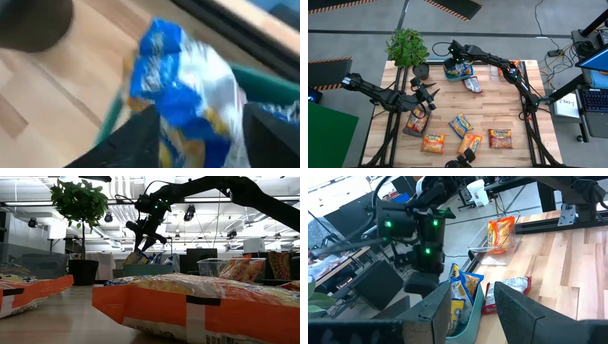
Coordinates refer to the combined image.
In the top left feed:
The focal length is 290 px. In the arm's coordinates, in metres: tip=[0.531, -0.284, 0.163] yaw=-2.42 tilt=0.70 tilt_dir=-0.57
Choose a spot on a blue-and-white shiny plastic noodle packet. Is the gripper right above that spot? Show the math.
Blue-and-white shiny plastic noodle packet: at (187, 104)
Where the gripper would land: (215, 124)
Error right in the picture ≈ -0.012 m
Error up in the picture ≈ 0.009 m
Picture right, in the arm's axes = (cos(yaw), sin(yaw)) = (cos(-2.42), sin(-2.42)) = (-0.751, -0.661)
Picture up, in the arm's axes = (-sin(yaw), cos(yaw)) = (0.661, -0.751)
Move = error right × picture right + error up × picture up = -0.012 × (-0.751, -0.661) + 0.009 × (0.661, -0.751) = (0.015, 0.001) m
Goal = tip + move = (0.531, -0.284) + (0.015, 0.001) = (0.546, -0.283) m
Length of the move = √(0.015² + 0.001²) = 0.015 m
Lined up (within 0.02 m)? 0.015 < 0.02, so yes
